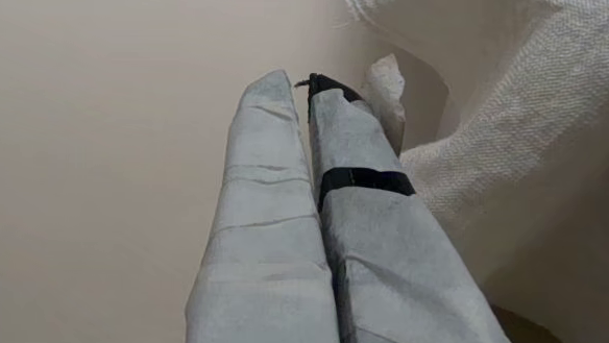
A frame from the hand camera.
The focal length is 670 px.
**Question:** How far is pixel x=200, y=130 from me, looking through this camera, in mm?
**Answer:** 241 millimeters.

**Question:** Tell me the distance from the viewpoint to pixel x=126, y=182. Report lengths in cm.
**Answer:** 22.7 centimeters.

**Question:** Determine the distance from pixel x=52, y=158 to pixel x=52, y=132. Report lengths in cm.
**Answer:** 1.2 centimeters.

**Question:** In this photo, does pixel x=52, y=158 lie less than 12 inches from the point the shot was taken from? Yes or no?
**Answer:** Yes.

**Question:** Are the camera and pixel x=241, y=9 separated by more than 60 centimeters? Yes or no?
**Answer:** No.

